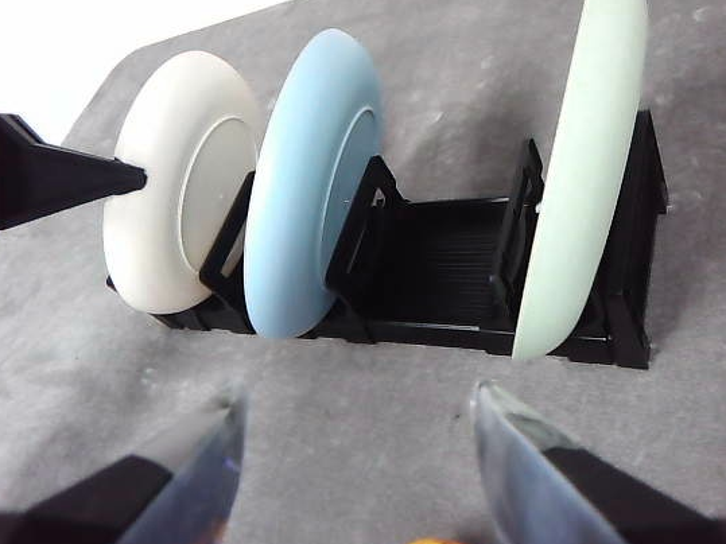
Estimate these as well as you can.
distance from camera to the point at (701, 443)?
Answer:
11.9in
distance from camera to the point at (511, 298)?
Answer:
13.7in
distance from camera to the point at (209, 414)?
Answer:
4.4in
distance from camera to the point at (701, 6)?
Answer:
18.3in
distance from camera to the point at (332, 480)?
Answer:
15.4in
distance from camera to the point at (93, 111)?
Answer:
37.6in
